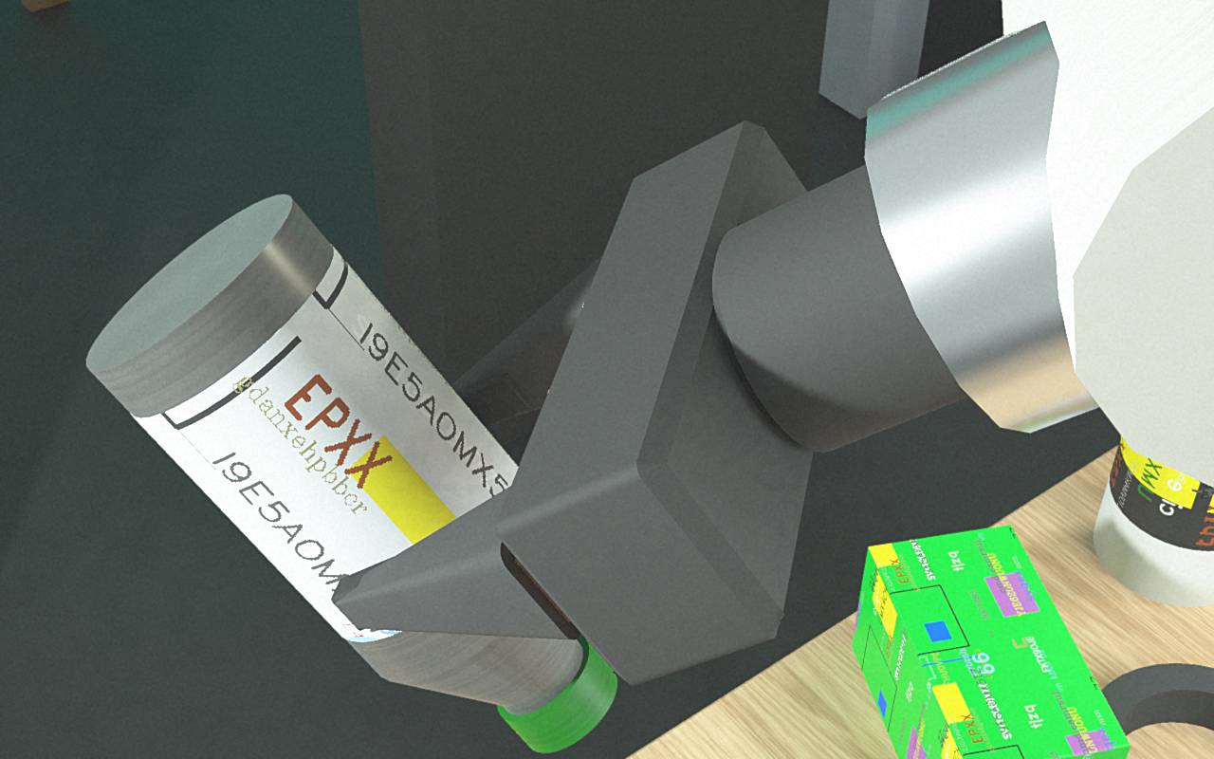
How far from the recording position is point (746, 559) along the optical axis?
325 millimetres

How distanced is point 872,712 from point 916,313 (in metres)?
0.50

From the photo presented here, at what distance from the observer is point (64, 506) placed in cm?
213.7

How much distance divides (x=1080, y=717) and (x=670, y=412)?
1.421 feet

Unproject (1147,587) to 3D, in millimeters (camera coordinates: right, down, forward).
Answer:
(264, 102, 834)

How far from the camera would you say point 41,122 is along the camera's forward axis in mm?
2779

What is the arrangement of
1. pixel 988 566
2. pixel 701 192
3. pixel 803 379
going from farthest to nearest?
1. pixel 988 566
2. pixel 701 192
3. pixel 803 379

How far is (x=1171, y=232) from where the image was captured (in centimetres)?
27.0

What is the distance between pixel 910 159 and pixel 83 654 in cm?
180.5

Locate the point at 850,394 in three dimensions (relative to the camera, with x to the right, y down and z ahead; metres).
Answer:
(0.049, 0.003, 0.343)

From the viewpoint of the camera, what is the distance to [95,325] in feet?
7.87

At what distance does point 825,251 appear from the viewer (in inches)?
13.29

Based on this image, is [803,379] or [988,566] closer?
[803,379]

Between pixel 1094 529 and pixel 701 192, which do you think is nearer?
pixel 701 192

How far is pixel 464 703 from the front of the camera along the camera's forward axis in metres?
1.92

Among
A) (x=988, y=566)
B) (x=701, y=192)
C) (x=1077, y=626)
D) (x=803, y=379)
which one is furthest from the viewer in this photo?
(x=1077, y=626)

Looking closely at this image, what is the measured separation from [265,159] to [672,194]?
2.39 m

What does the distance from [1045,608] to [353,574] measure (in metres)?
0.43

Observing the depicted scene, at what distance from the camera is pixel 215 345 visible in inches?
14.63

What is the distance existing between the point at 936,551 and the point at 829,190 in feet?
1.45

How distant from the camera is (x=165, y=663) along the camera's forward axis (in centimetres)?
195.3

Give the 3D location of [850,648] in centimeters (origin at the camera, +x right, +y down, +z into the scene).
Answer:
(11.6, 12.8, 81.2)
